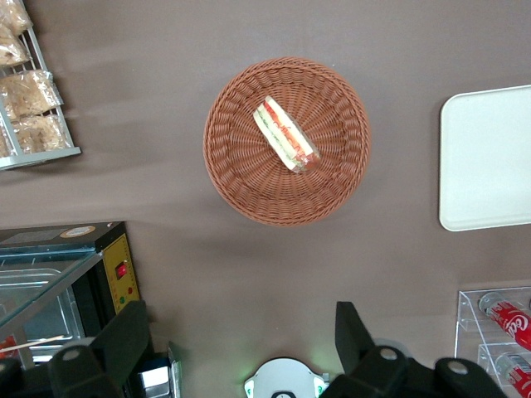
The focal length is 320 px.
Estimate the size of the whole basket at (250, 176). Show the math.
Actual span ≈ 29.1 cm
Edges: (286, 57), (286, 225)
Span in pixels = 225 - 57 = 168 px
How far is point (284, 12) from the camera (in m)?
0.558
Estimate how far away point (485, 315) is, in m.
0.701
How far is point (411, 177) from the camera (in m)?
0.628
